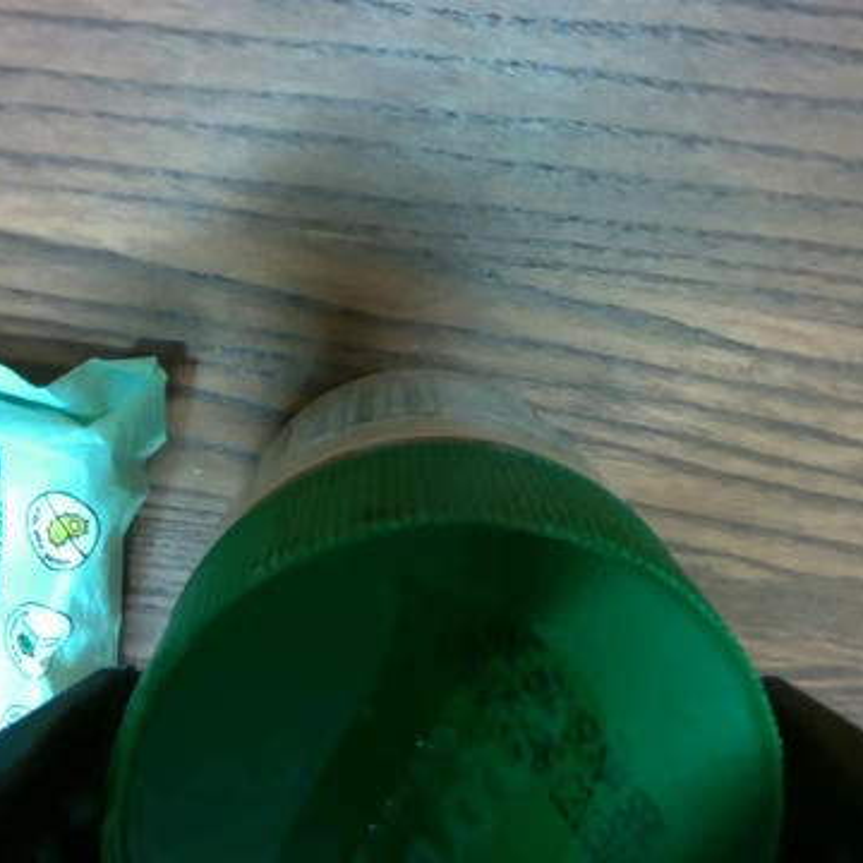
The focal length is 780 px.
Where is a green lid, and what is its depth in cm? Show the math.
Pixel: (449, 684)
Edges: (159, 650), (739, 650)
Size in pixels = 739 - 159 = 580 px
Physical size ≈ 5.1 cm
Depth = focal length * physical size / size in pixels = 780 * 5.1 / 580 = 6.9 cm
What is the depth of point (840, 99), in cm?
14.3
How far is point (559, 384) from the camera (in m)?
0.151
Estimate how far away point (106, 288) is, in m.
0.140
